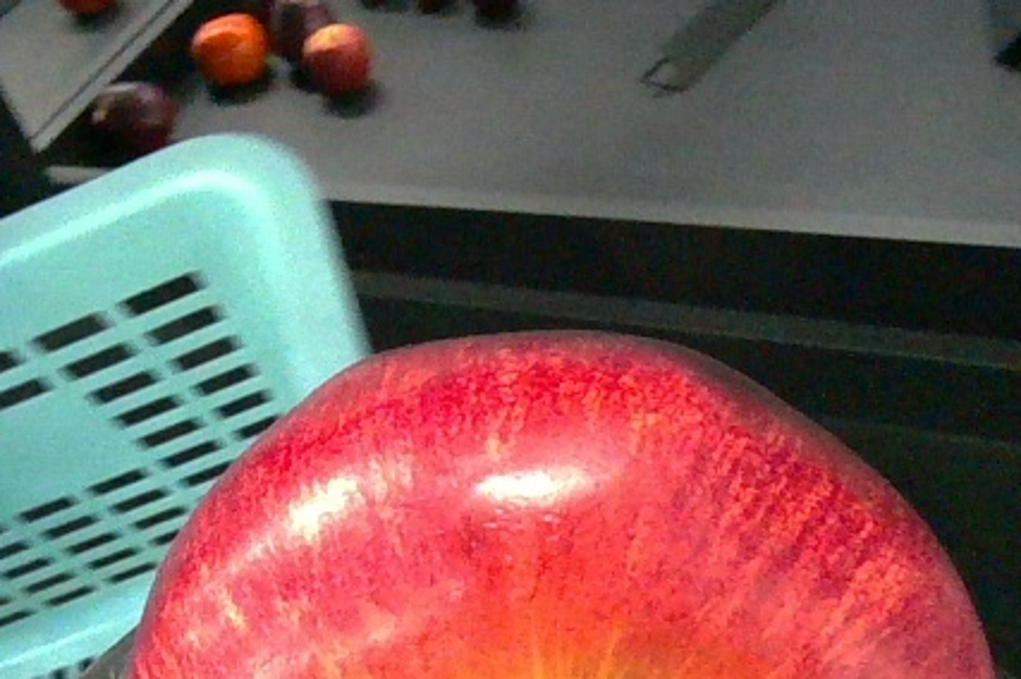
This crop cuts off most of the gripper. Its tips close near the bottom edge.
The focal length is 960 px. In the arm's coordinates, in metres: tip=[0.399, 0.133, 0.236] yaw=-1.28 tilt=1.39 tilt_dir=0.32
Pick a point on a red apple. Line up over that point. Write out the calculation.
Red apple: pixel (558, 677)
Where the gripper would land: (536, 660)
Error right in the image: about 0.004 m
Error up in the image: about -0.023 m
Image right, in the arm's axes = (cos(yaw), sin(yaw)) = (cos(-1.28), sin(-1.28)) = (0.287, -0.958)
Image up, in the arm's axes = (-sin(yaw), cos(yaw)) = (0.958, 0.287)
Move = error right * image right + error up * image up = 0.004 * (0.287, -0.958) + (-0.023) * (0.958, 0.287) = (-0.021, -0.010) m
Goal = tip + move = (0.399, 0.133) + (-0.021, -0.010) = (0.378, 0.123) m
Length of the move = sqrt((-0.021)^2 + (-0.010)^2) = 0.023 m
Lined up already (within 0.02 m)? 0.023 >= 0.02, so no
